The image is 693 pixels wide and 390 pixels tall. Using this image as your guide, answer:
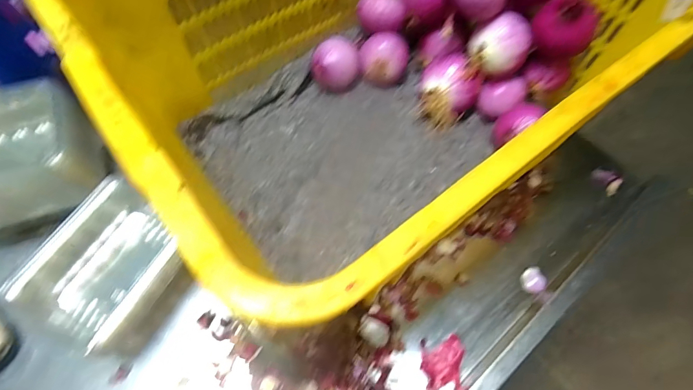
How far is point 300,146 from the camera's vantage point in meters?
0.596

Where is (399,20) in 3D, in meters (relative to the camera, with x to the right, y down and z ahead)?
(0.085, -0.277, 0.607)

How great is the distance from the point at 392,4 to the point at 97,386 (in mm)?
653

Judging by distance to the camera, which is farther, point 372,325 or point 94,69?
point 372,325

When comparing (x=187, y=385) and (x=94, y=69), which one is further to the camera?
(x=187, y=385)

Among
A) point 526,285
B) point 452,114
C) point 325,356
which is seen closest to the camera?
point 325,356

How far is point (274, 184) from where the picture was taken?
56.0 cm

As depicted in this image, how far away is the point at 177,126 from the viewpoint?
554mm

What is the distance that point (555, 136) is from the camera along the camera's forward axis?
26.6 centimetres

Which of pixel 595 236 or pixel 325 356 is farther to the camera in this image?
pixel 595 236

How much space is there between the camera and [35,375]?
464 millimetres

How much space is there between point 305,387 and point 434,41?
0.543 metres

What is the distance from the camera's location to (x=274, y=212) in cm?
53.8

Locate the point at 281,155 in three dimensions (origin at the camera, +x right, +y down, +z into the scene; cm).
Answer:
(-10.0, -6.0, 58.6)

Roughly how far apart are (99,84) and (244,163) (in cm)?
30.0

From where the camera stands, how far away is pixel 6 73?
1.641ft

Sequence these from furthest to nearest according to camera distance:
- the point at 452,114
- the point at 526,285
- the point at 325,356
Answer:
the point at 452,114 > the point at 526,285 > the point at 325,356

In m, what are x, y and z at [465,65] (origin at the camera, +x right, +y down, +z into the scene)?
(0.177, -0.192, 0.567)

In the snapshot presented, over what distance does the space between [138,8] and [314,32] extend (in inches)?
10.95

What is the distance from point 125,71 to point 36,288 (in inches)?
10.67

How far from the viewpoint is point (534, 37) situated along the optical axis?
0.540 meters

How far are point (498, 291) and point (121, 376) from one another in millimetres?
481

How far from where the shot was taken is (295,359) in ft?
1.460
